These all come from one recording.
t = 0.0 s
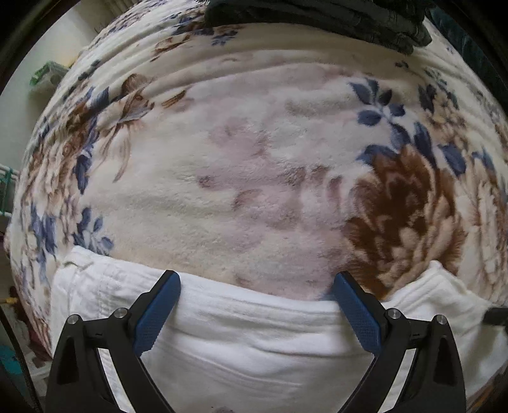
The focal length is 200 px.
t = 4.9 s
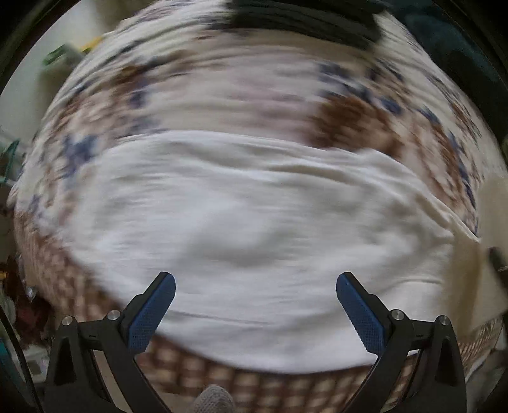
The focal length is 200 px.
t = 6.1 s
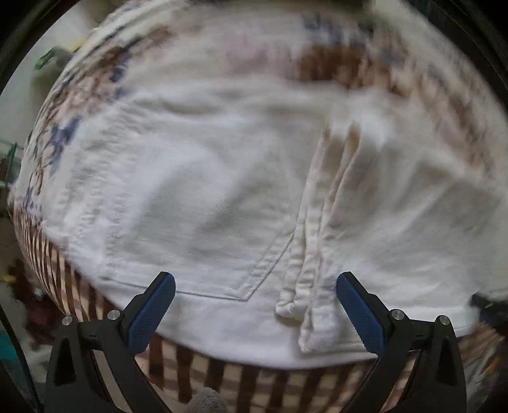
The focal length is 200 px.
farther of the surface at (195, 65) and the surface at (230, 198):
The surface at (195, 65)
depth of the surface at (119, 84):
18.2 centimeters
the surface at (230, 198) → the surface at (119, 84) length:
26.0 centimeters
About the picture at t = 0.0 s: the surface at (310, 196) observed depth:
12.3 centimeters
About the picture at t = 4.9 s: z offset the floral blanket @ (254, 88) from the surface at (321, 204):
4.8 centimeters
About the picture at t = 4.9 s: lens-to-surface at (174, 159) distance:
18.7 centimeters
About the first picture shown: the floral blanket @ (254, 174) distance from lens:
12.8 centimeters
